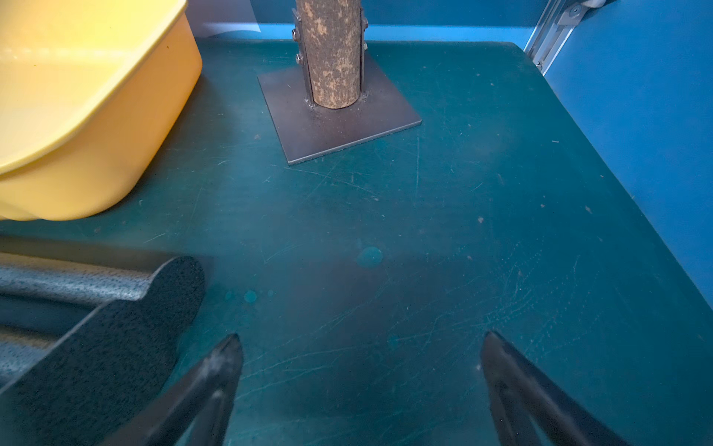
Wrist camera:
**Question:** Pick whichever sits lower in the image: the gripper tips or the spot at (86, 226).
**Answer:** The gripper tips.

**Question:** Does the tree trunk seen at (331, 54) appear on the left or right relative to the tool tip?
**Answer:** Left.

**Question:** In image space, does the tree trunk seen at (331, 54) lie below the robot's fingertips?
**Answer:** No.

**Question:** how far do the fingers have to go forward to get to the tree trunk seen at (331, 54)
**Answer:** Roughly 19 cm.

